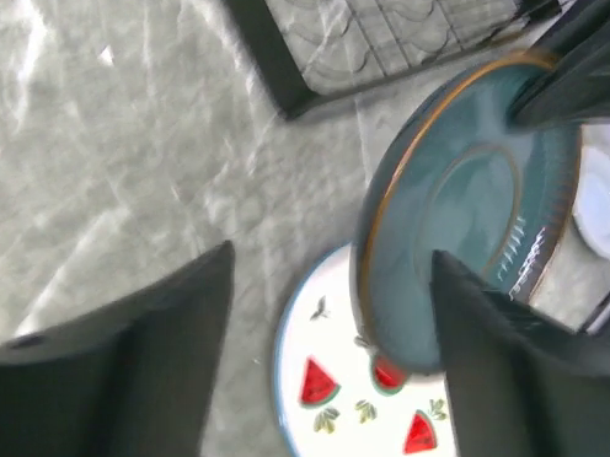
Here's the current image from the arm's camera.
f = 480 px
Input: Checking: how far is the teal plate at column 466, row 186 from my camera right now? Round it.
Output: About 21 centimeters.
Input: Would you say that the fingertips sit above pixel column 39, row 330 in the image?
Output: Yes.
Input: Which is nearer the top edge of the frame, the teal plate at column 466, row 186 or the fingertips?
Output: The teal plate at column 466, row 186.
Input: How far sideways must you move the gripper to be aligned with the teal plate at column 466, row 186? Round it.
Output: 6 centimeters to the right.
